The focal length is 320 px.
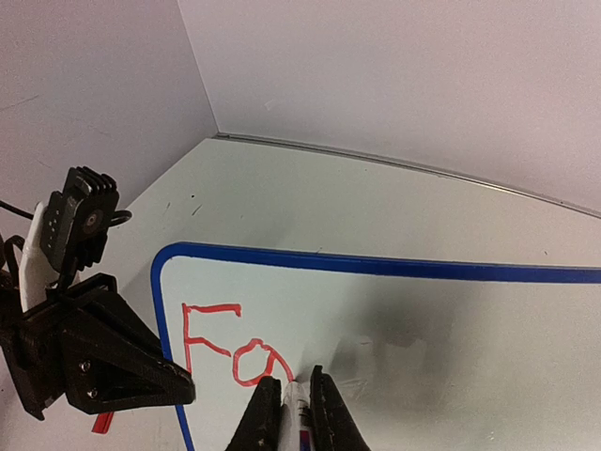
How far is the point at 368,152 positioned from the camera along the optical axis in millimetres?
539

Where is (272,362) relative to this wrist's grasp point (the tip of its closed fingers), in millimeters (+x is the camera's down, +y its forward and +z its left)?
(9, 43, 12)

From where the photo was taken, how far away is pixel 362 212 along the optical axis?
42.1cm

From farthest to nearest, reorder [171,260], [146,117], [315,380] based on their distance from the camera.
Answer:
[146,117] → [171,260] → [315,380]

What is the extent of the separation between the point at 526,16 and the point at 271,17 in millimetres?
373

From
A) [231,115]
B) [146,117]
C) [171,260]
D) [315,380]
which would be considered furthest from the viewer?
[231,115]

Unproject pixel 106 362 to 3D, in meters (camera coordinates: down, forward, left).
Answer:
(0.081, 0.160, 0.112)

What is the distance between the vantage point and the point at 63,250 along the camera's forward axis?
139 millimetres

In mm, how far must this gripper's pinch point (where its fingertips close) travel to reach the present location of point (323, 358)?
36

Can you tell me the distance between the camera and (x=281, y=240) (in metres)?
0.41

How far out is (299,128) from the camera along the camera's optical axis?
1.917 feet

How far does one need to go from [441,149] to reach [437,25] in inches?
7.54

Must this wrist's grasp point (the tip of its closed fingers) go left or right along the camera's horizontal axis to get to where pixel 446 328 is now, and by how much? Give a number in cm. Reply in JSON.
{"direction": "right", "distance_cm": 5.7}

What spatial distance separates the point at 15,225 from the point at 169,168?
31.5 cm

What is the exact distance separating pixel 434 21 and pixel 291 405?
0.44 m

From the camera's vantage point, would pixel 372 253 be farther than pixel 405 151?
No

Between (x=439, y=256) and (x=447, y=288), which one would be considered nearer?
(x=447, y=288)

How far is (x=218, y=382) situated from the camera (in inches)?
5.91

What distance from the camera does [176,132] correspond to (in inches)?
24.09

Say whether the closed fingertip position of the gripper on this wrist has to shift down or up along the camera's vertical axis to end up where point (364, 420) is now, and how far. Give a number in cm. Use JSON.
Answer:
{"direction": "down", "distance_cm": 3.8}

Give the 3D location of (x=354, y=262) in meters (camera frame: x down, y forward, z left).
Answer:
(0.013, 0.118, -0.023)

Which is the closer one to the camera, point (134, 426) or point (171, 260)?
point (171, 260)

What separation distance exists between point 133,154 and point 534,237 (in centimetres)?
65.3

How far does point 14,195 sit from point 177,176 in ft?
0.99

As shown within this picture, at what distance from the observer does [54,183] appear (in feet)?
1.37

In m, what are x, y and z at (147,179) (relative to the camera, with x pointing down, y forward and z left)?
(-0.091, 0.584, 0.284)

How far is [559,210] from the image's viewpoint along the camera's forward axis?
34.9cm
